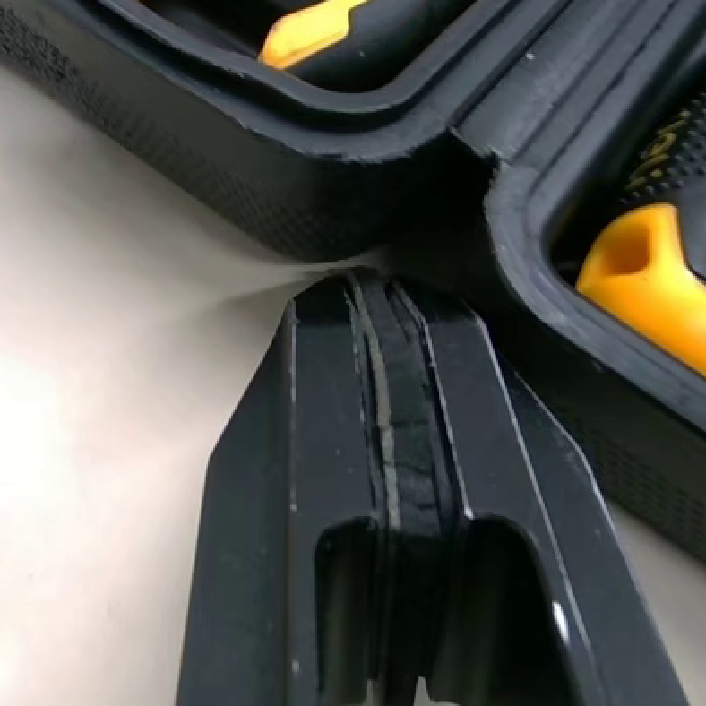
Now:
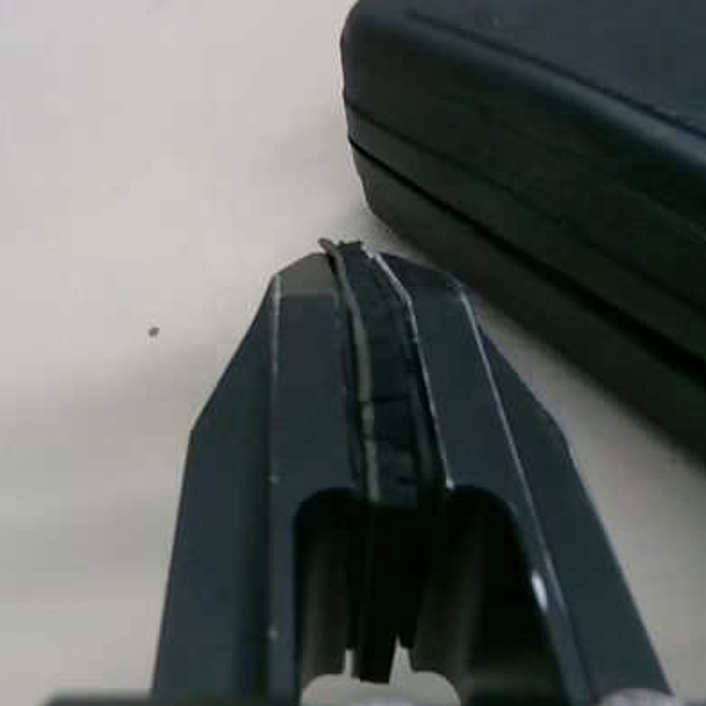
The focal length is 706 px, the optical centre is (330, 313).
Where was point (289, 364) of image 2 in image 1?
on the gripper
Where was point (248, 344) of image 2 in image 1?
on the gripper
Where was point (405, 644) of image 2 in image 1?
on the gripper
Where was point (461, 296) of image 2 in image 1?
on the gripper
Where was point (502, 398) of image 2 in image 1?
on the gripper
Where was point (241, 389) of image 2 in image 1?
on the gripper
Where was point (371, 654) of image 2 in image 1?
on the gripper
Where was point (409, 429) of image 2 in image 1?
on the gripper
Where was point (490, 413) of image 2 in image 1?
on the gripper
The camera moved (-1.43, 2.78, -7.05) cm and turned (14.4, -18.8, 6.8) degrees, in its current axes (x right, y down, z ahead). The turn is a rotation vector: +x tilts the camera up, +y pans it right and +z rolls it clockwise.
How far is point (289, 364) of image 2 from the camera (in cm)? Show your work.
Same point in image 1: it moves with the camera, so can't triangulate
Estimated depth ≈ 6.5 cm
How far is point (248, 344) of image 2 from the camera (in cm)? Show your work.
Same point in image 1: it moves with the camera, so can't triangulate
Estimated depth ≈ 6.8 cm
